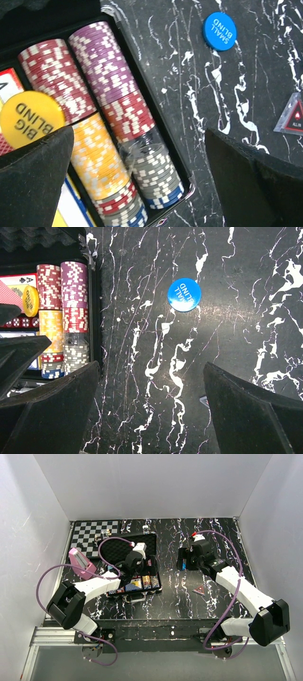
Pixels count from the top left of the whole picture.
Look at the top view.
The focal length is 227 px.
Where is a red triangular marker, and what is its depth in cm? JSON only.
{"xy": [295, 117], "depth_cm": 32.9}
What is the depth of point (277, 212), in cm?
7.2
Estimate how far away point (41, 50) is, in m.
0.175
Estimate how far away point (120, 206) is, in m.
0.191
